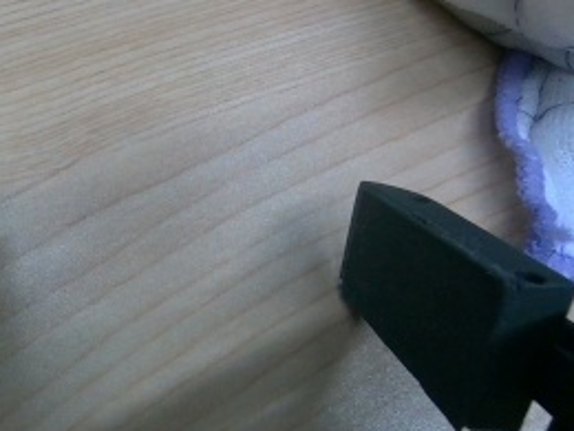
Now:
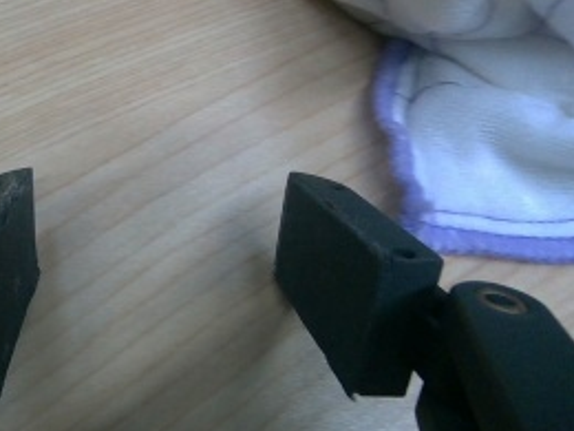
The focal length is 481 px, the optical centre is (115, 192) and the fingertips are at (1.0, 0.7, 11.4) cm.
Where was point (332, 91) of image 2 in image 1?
[445, 102]
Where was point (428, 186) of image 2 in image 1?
[560, 212]
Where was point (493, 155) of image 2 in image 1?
out of view
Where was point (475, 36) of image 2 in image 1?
out of view
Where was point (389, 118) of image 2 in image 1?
[515, 135]
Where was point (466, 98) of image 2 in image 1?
out of view
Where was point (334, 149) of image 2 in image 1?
[448, 163]
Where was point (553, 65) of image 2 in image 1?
out of view
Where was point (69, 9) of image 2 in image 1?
out of view
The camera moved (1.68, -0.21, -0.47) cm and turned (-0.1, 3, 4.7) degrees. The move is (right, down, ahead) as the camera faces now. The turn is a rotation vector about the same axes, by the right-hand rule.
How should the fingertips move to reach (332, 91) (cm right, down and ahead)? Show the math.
Same point in image 1: (445, 102)
Lens distortion: small
Without the rotation = (445, 102) rotated by (0.1, -3, -4.7) degrees = (401, 79)
Parallax in x = 401 − 332 = 69 px
Pixels from centre = 401 − 115 = 286 px
Depth = (focal length × move right − pixels from centre × move ahead) / parallax = (481 × 1.68 − 286 × (-0.47)) / 69 = (808.08 − (-134.42)) / 69 = 942.5 / 69 = 13.7 cm
Right of the camera = (x − centre x) × depth / focal length = (332 − 115) × 13.7 / 481 = 6.2 cm
Down from the camera = (y − centre y) × depth / focal length = (91 − 192) × 13.7 / 481 = -2.9 cm
Offset = (right, down, depth) − fingertips = (6.2, -2.9, 13.7) − (1.0, 0.7, 11.4) = (5.2, -3.6, 2.3) cm
Between the fingers? no
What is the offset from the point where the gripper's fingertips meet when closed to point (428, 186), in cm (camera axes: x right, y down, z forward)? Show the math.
Same point in image 1: (560, 212)
Lens distortion: small
Without the rotation = (560, 212) rotated by (0.1, -3, -4.7) degrees = (515, 176)
Parallax in x = 515 − 428 = 87 px
Pixels from centre = 515 − 115 = 400 px
Depth = (focal length × move right − pixels from centre × move ahead) / parallax = (481 × 1.68 − 400 × (-0.47)) / 87 = (808.08 − (-188)) / 87 = 996.08 / 87 = 11.4 cm
Right of the camera = (x − centre x) × depth / focal length = (428 − 115) × 11.4 / 481 = 7.4 cm
Down from the camera = (y − centre y) × depth / focal length = (186 − 192) × 11.4 / 481 = -0.1 cm
Offset = (right, down, depth) − fingertips = (7.4, -0.1, 11.4) − (1.0, 0.7, 11.4) = (6.4, -0.8, 0.0) cm
Between the fingers? no
